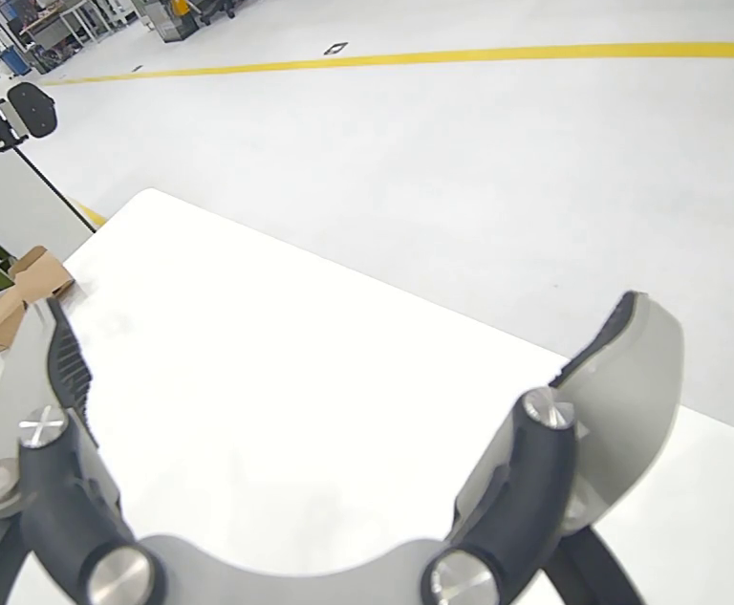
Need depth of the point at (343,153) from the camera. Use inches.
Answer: About 68.0 inches.
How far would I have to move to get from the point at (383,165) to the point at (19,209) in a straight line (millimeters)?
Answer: It comes to 1275 millimeters.
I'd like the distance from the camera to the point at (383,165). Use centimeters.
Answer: 160.5 centimeters from the camera.
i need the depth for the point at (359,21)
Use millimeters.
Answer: About 2432 millimeters from the camera.
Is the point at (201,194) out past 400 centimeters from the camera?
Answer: no
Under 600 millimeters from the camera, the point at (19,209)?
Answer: no
